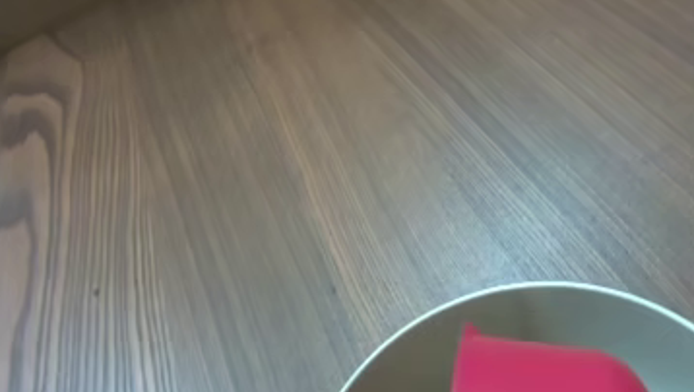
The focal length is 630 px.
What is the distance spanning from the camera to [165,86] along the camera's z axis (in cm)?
64.0

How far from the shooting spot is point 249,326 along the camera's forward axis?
41.0 centimetres

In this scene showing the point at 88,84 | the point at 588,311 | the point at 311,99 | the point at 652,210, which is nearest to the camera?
the point at 588,311

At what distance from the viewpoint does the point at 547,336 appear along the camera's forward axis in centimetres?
24.4

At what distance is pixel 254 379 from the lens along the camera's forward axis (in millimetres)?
382

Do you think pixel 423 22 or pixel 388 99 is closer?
pixel 388 99

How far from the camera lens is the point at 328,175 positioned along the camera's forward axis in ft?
1.550

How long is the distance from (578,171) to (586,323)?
0.176 metres

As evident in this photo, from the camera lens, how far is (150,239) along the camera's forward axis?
504mm

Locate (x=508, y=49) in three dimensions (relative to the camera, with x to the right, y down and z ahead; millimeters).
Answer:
(126, -113, 486)

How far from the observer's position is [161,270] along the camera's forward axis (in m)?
0.477

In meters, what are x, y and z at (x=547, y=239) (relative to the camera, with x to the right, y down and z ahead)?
(0.120, 0.026, 0.363)

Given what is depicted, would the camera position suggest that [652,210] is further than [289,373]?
No

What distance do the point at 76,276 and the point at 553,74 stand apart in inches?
15.40

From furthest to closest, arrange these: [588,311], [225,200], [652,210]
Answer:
[225,200]
[652,210]
[588,311]

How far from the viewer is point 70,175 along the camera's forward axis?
60.4 centimetres

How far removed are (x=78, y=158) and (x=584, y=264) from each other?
0.472 meters

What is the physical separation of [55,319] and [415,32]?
1.185 ft

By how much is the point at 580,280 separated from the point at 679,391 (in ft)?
0.418

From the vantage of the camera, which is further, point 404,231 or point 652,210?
point 404,231

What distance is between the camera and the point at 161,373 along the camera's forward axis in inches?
16.35

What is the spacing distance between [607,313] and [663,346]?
0.076ft

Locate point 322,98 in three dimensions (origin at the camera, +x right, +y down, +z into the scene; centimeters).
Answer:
(-1.7, -7.9, 53.4)
